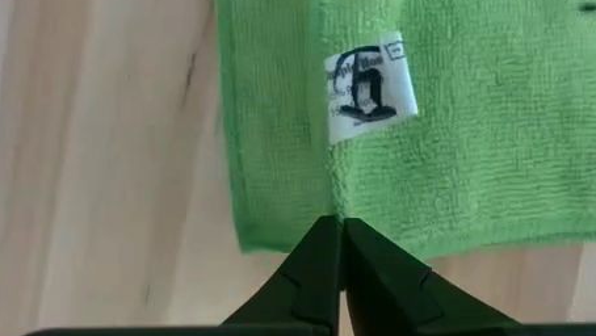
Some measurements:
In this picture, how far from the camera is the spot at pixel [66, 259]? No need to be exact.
Around 0.15 m.

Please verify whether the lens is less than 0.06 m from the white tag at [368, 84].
No.

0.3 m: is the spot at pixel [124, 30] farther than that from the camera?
No.

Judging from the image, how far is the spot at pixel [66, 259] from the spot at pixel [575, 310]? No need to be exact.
Around 0.17 m.

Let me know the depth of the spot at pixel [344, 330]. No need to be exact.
Around 0.14 m.

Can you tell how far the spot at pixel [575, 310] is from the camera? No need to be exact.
Around 0.14 m.

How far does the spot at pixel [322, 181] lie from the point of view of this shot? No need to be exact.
Around 0.13 m.

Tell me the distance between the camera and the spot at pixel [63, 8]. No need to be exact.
Around 0.14 m.

